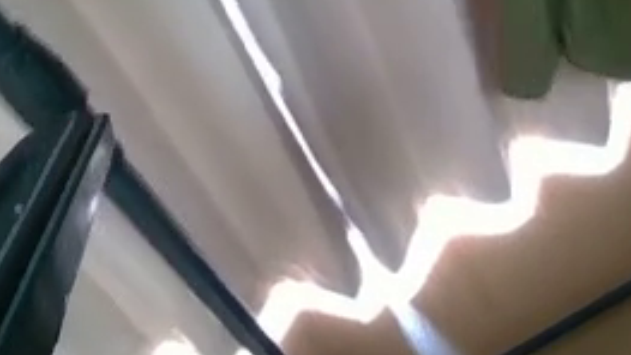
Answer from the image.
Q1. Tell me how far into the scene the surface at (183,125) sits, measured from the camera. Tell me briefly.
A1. Estimated at 74.7 centimeters.

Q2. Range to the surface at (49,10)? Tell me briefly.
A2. Maybe 60.7 centimeters.

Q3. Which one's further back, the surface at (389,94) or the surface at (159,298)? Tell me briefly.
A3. Looks like the surface at (159,298).

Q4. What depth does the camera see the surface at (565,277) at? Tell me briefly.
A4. Approximately 104.5 centimeters.

